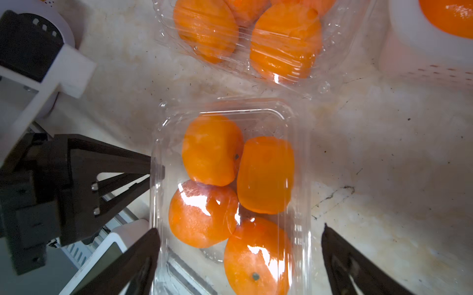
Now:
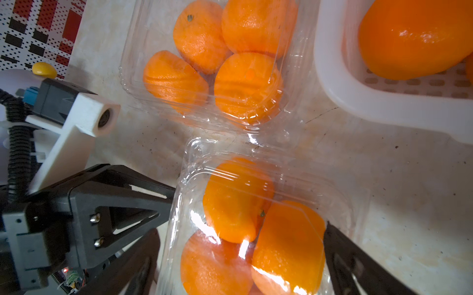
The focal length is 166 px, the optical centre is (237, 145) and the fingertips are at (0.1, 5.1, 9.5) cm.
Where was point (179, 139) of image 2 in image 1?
[196, 90]
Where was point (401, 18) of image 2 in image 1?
out of view
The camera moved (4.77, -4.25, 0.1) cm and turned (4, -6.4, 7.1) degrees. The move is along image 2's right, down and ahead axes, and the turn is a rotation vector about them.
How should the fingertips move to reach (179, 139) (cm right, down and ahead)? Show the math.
Match in image 1: (196, 90)
Lens distortion: small
With the camera's turn undone = (196, 90) rotated by (-4, 6.4, -7.1) degrees = (210, 108)
Shift in x = 210 − 179 = 31 px
Pixels from centre = 210 − 237 = -27 px
Depth = (focal length × move right − pixels from centre × move ahead) / shift = (166 × 4.77 − (-27) × 0.1) / 31 = (791.82 − (-2.7)) / 31 = 794.52 / 31 = 25.6 cm
Right of the camera = (x − centre x) × depth / focal length = (179 − 237) × 25.6 / 166 = -8.9 cm
Down from the camera = (y − centre y) × depth / focal length = (139 − 145) × 25.6 / 166 = -0.9 cm
From the fingertips = (right, down, depth) − fingertips = (-8.9, -0.9, 25.6) − (0.1, 5.1, 9.5) = (-9.0, -6.0, 16.1) cm
Is that point where the fingertips would close? no
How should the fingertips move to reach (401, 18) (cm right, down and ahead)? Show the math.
Match in image 1: out of view, so can't triangulate
Depth ≈ 11.5 cm
Right of the camera ≈ 11.4 cm
Down from the camera ≈ -8.3 cm
From the fingertips = (right, down, depth) − fingertips = (11.4, -8.3, 11.5) − (0.1, 5.1, 9.5) = (11.3, -13.4, 2.0) cm
Is that point where the fingertips would close? no
